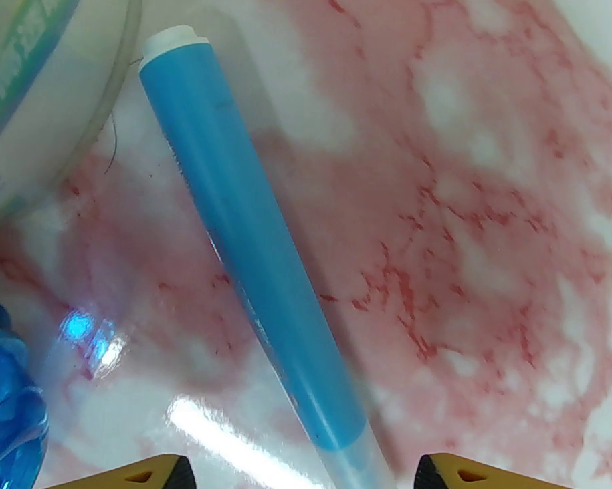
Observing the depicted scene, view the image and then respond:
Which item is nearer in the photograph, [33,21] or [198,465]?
[33,21]

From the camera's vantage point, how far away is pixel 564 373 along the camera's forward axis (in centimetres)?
11.3

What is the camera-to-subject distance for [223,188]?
0.277 ft

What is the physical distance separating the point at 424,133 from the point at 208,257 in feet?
0.181

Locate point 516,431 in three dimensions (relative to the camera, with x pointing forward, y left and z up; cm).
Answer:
(11.7, -6.4, -5.7)

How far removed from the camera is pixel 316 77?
9.1 centimetres

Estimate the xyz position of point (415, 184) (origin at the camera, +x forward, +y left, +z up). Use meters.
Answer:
(0.098, -0.024, 0.013)

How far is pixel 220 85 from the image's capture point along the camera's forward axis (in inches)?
3.23

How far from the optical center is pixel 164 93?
8.0 cm

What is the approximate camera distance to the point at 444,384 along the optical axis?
0.111 metres

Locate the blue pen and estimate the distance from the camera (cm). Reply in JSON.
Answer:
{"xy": [247, 242], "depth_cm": 8.8}

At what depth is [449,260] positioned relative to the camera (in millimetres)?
102

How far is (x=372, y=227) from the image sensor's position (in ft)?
0.326

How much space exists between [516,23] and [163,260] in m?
0.100

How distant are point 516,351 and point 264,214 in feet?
0.252

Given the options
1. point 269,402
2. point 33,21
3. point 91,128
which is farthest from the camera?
point 269,402

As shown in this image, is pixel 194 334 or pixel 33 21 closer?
pixel 33 21

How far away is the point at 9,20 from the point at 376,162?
0.077 meters
